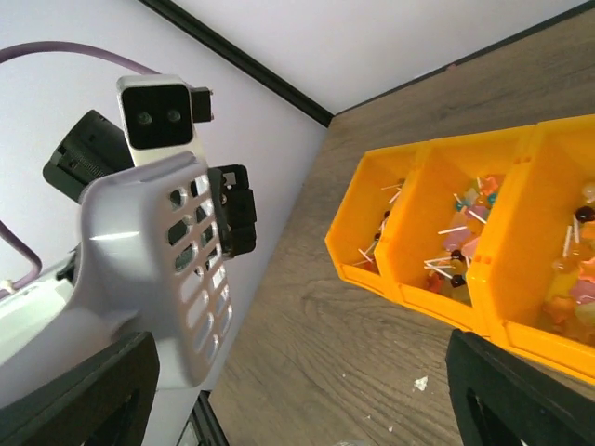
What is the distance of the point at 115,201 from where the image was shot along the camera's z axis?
116mm

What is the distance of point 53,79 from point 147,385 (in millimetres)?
807

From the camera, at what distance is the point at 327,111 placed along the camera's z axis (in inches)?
36.53

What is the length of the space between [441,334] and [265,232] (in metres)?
0.572

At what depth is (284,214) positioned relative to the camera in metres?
0.915

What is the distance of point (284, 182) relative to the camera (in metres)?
0.912

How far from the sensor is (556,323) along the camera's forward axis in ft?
0.943

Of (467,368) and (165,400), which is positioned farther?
(165,400)

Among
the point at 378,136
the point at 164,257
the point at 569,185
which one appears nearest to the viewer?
the point at 164,257

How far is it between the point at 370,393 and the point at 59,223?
64.8 centimetres

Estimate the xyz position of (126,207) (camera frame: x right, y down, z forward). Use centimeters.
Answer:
(-5.4, -0.5, 11.5)

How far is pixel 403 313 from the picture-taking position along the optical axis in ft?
1.410

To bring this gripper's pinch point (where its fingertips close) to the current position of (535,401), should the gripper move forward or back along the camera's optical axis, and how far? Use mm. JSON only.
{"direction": "back", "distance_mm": 34}

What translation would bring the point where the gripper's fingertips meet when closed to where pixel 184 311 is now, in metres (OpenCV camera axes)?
(-0.041, -0.003, 0.032)

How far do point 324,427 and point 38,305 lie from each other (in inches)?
13.87

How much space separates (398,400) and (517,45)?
46.4cm

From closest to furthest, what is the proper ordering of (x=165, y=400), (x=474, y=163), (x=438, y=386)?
(x=438, y=386), (x=474, y=163), (x=165, y=400)

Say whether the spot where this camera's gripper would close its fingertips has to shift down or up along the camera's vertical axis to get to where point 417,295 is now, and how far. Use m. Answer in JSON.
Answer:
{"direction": "down", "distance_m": 0.040}

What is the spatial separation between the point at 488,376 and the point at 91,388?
0.259ft

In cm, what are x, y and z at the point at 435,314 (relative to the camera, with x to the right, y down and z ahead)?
(13.6, 8.9, 35.1)

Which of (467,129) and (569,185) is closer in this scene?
(569,185)

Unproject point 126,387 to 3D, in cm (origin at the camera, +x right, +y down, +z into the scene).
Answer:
(-3.8, 3.7, 8.0)

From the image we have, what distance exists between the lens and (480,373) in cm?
7.8

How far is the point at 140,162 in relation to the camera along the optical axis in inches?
9.68

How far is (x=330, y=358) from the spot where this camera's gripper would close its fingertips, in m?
0.441

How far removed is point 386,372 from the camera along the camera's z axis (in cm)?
41.3
